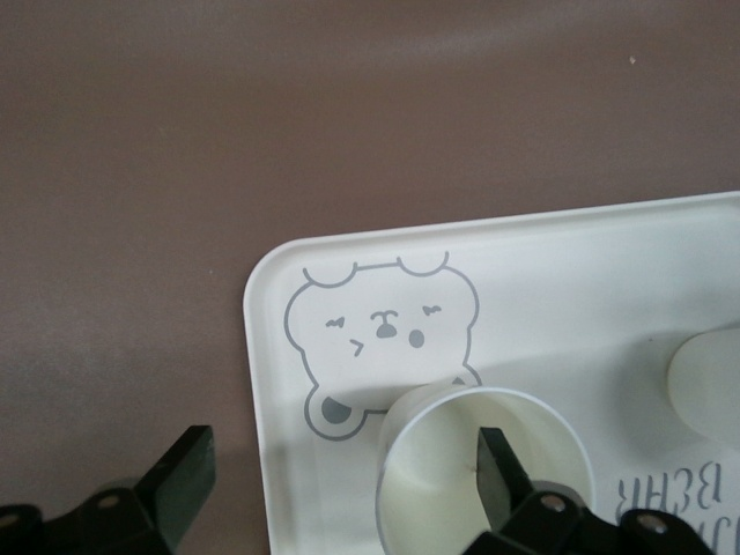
Distance the end effector must still advance to draw level with the nearer-end cup located at x=437, y=480? [cm] A rough figure will do. Number only.
6
I'd like to know the vertical offset, gripper frame, from my fingers' line to the nearer-end cup located at x=437, y=480. [cm] A rough figure will do. Number only. Positive means down.
5
I need to line up with the nearer-end cup located at x=437, y=480. How far sideways? [cm] A rough figure will do. Number only. Use signs: + is right.
4
